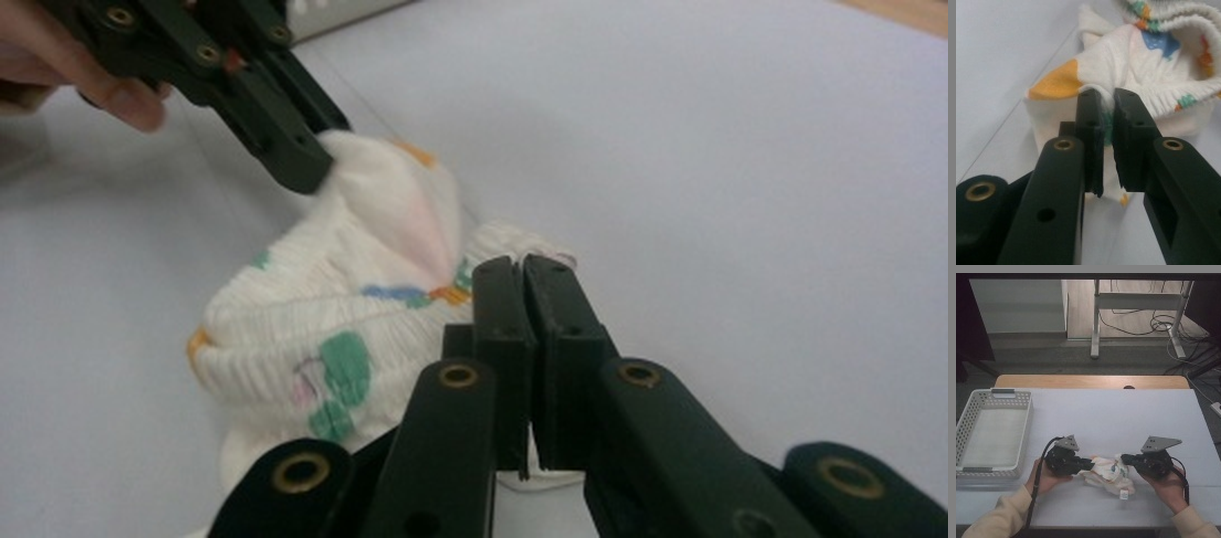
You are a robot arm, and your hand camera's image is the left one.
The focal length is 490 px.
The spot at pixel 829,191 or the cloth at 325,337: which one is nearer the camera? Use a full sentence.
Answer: When the spot at pixel 829,191 and the cloth at 325,337 are compared by distance to the camera, the closer is the cloth at 325,337.
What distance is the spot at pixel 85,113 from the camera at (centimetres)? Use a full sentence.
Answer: The camera is separated from the spot at pixel 85,113 by 29.9 cm.
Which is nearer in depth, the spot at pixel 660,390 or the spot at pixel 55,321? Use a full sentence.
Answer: Comparing the spot at pixel 660,390 with the spot at pixel 55,321, the nearer to the camera is the spot at pixel 660,390.
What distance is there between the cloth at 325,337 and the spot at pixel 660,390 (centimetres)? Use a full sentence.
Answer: A straight line from the cloth at 325,337 to the spot at pixel 660,390 would be 7.6 cm long.
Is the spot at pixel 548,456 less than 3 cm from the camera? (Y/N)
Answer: N
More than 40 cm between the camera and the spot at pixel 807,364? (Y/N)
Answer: N
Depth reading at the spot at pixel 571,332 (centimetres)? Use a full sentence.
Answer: In camera coordinates, the spot at pixel 571,332 has a depth of 7.8 cm.
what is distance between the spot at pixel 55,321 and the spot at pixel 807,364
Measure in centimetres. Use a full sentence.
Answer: From the spot at pixel 55,321 to the spot at pixel 807,364 it is 29.9 cm.
